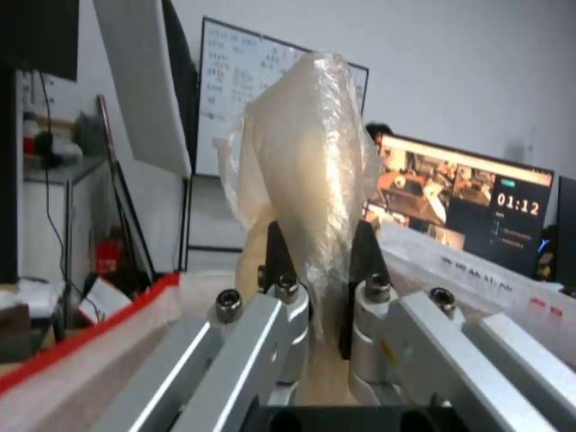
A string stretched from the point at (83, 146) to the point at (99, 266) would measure 70 cm.
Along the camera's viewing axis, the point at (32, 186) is 139 cm out.
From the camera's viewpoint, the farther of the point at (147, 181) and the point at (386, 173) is the point at (147, 181).
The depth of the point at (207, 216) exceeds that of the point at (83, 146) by 75 cm.
